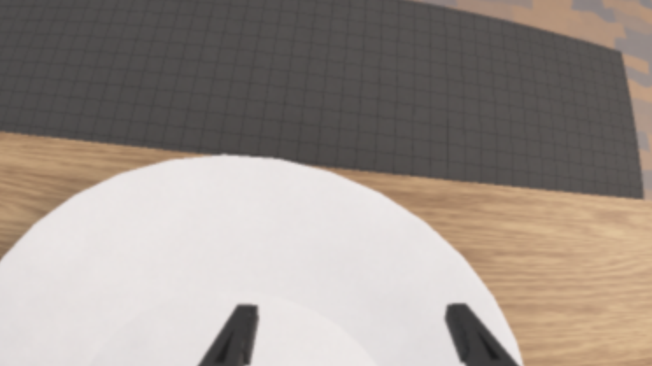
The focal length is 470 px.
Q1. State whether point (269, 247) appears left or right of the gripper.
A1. left

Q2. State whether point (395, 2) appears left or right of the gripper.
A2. right

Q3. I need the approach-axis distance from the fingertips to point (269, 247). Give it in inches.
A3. 3.0

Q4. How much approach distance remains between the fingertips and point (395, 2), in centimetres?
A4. 17.6

